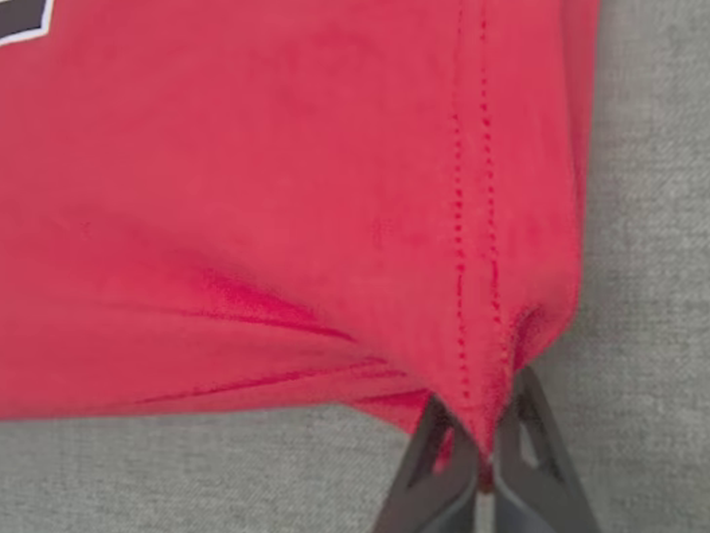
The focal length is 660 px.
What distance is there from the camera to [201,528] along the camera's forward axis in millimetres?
143

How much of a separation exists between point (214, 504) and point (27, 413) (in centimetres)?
6.0

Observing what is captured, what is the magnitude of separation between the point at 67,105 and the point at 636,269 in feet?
0.474

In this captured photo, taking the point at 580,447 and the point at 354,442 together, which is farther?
the point at 354,442

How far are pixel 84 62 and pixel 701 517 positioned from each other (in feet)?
0.571

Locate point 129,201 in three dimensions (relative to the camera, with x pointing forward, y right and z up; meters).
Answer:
(0.159, -0.049, 0.014)

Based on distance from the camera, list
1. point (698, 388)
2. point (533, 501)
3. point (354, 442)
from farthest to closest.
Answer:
point (354, 442), point (698, 388), point (533, 501)

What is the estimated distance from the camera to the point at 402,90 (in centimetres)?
13.0

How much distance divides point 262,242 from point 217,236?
12mm

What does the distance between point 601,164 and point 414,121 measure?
3.5cm

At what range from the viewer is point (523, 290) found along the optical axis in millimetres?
99

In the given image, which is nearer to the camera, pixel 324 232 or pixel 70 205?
pixel 324 232

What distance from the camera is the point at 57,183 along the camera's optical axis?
0.174m

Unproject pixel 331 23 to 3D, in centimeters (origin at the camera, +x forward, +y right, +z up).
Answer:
(14.5, -0.4, 5.0)

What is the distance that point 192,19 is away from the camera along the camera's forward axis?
167 millimetres

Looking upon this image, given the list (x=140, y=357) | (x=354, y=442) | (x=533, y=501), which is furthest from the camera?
(x=140, y=357)

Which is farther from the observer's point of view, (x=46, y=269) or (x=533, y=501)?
(x=46, y=269)

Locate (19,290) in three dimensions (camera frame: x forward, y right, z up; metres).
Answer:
(0.176, -0.079, -0.006)

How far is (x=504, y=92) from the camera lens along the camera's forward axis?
11.6 cm

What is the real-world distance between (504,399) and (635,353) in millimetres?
27

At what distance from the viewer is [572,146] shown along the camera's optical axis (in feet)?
0.368

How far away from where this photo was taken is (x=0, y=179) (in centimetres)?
18.7

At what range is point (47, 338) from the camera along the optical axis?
0.169m
